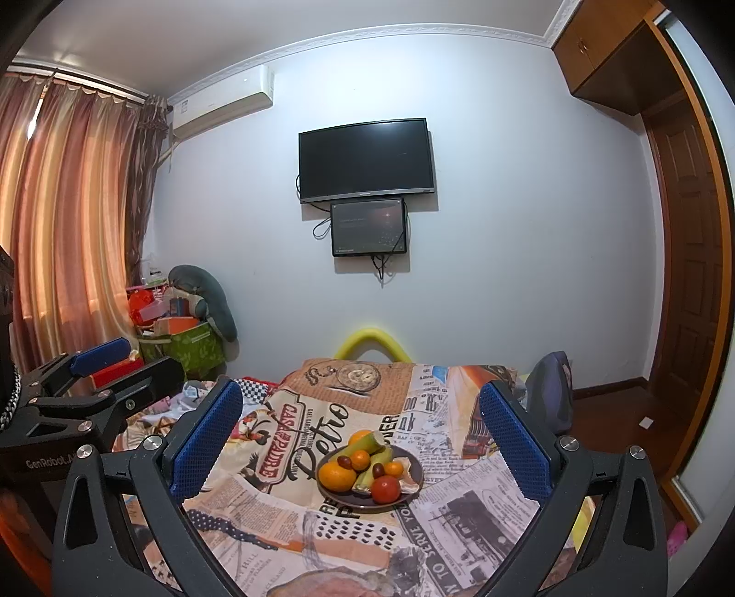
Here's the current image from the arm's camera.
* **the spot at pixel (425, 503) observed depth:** 0.38 m
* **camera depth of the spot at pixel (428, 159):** 1.32 m
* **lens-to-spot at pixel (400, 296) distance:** 1.54 m
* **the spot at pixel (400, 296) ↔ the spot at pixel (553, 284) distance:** 0.91 m
